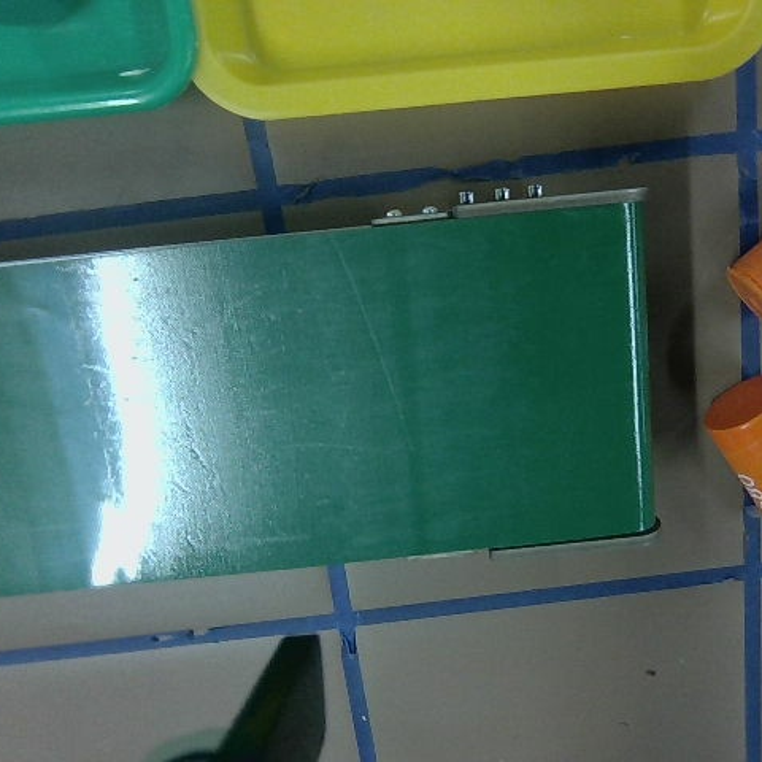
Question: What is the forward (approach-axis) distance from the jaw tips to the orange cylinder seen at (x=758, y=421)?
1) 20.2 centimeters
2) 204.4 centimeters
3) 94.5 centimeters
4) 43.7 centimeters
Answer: 1

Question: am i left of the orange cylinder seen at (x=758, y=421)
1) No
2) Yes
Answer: 2

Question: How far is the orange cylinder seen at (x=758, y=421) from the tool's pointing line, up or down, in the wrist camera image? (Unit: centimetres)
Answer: up: 1.6 centimeters

